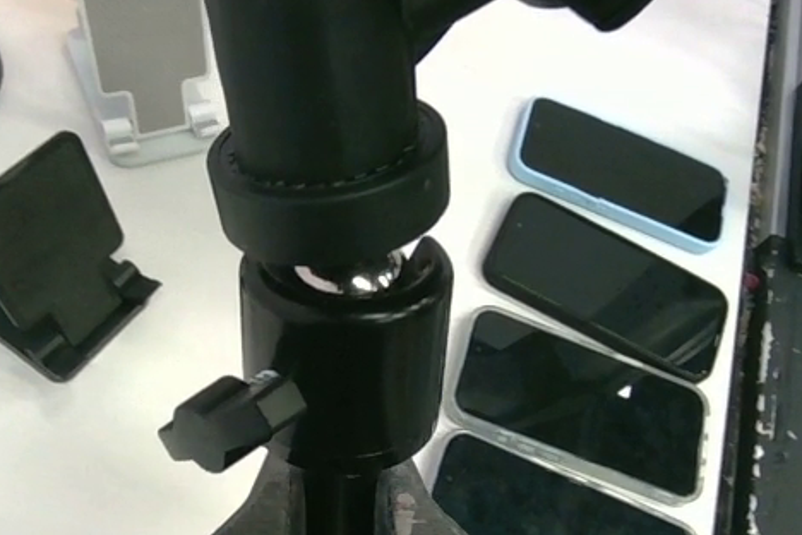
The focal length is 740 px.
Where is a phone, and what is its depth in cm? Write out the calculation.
Position in the image: (585, 162)
Edges: (516, 133), (721, 216)
Span in pixels = √((721 - 516)² + (216 - 133)²) = 221 px
Real span ≈ 14.9 cm
Depth = focal length · real span / span in pixels = 740 · 14.9 / 221 = 49.9 cm
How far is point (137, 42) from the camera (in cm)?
39.0
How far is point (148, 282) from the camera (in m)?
0.381
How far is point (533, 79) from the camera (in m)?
0.530
